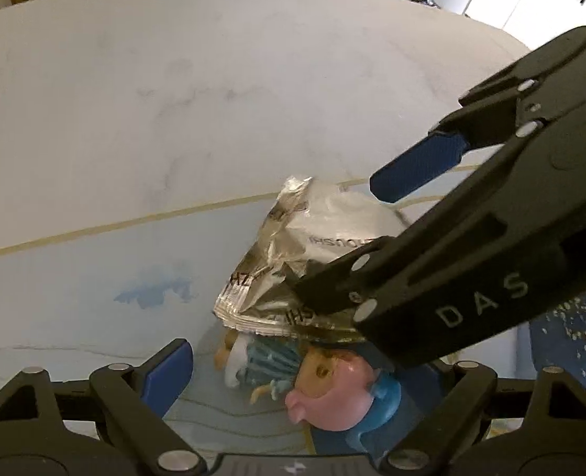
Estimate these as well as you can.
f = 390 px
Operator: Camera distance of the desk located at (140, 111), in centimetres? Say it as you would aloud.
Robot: twenty-two centimetres
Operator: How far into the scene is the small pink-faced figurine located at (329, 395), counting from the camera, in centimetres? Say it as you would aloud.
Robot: thirteen centimetres
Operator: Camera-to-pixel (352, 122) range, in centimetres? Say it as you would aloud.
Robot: twenty-six centimetres
